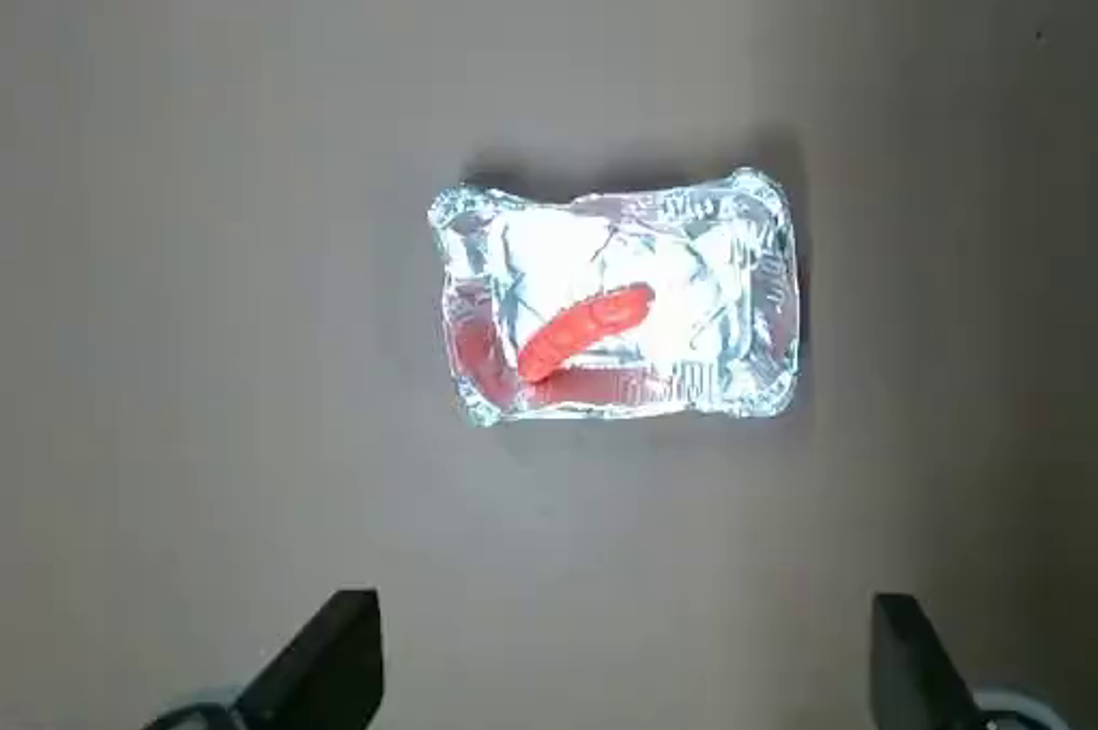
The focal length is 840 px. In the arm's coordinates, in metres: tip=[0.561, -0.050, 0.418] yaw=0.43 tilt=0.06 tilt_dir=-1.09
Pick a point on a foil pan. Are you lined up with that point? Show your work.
Foil pan: pixel (708, 297)
Where the gripper would land: (672, 300)
Offset right in the picture ~ 0.024 m
Offset up in the picture ~ 0.001 m
Picture right, in the arm's axes = (cos(yaw), sin(yaw)) = (cos(0.43), sin(0.43)) = (0.909, 0.417)
Picture up, in the arm's axes = (-sin(yaw), cos(yaw)) = (-0.417, 0.909)
Move = offset right * picture right + offset up * picture up = 0.024 * (0.909, 0.417) + 0.001 * (-0.417, 0.909) = (0.021, 0.011) m
Target = tip + move = (0.561, -0.050) + (0.021, 0.011) = (0.582, -0.039) m
Distance to move = sqrt(0.021**2 + 0.011**2) = 0.024 m
Lined up (within 0.02 m)? 0.024 >= 0.02, so no
